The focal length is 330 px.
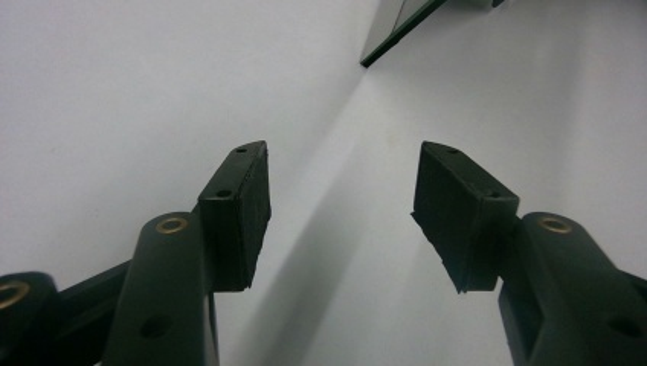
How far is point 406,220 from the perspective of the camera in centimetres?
15.2

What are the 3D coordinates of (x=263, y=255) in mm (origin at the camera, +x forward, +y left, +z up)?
(133, 24, -29)

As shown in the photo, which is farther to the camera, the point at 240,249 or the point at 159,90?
the point at 159,90

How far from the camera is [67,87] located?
15.3cm

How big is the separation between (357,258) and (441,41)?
0.526 ft

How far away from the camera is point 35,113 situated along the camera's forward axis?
5.68 inches

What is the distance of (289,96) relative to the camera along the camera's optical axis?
17.3 centimetres

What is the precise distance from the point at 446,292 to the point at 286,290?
0.07m

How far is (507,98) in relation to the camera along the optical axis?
20.3 centimetres

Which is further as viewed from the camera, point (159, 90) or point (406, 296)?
point (159, 90)

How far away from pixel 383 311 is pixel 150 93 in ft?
0.48

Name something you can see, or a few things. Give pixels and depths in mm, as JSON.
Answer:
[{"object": "bare white sheet", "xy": [115, 92], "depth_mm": 156}]

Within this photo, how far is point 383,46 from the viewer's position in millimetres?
197

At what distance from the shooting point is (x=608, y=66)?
23.9 cm

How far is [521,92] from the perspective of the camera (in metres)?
0.21

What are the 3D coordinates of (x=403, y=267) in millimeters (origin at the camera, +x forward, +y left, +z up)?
(141, -34, -36)

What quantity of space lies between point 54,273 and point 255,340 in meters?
0.08

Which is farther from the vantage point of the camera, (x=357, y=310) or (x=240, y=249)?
(x=357, y=310)
